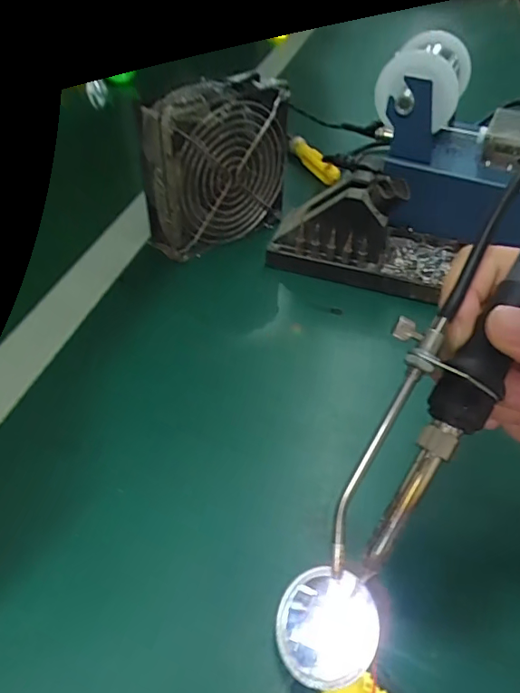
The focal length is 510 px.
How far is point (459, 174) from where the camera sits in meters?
0.410

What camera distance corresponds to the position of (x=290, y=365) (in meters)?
0.454

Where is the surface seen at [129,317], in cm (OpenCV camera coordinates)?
(-11.5, -2.6, 44.9)

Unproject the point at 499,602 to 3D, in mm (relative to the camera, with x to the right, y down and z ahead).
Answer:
(114, 122, 244)

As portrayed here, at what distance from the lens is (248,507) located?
482mm

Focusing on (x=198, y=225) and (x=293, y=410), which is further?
(x=293, y=410)

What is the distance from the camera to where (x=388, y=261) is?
431 mm

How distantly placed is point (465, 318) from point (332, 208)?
0.772 ft

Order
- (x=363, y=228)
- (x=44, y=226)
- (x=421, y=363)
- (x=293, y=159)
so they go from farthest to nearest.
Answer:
(x=44, y=226), (x=293, y=159), (x=363, y=228), (x=421, y=363)

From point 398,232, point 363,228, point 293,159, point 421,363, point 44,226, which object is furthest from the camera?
point 44,226

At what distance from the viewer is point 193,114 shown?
1.175ft

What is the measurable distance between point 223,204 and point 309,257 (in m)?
0.083

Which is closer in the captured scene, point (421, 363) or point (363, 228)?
point (421, 363)

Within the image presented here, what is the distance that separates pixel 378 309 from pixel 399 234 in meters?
0.081

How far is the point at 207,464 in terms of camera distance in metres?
0.479

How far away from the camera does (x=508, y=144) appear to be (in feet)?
1.354

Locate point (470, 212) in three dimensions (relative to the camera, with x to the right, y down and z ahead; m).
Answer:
(0.190, -0.122, 0.462)

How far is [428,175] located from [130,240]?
0.259 m

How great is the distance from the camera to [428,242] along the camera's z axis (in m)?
0.445

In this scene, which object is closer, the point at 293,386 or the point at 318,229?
the point at 318,229

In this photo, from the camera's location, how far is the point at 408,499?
16.8 centimetres

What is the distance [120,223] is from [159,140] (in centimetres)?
10.0

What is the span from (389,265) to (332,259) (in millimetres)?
50
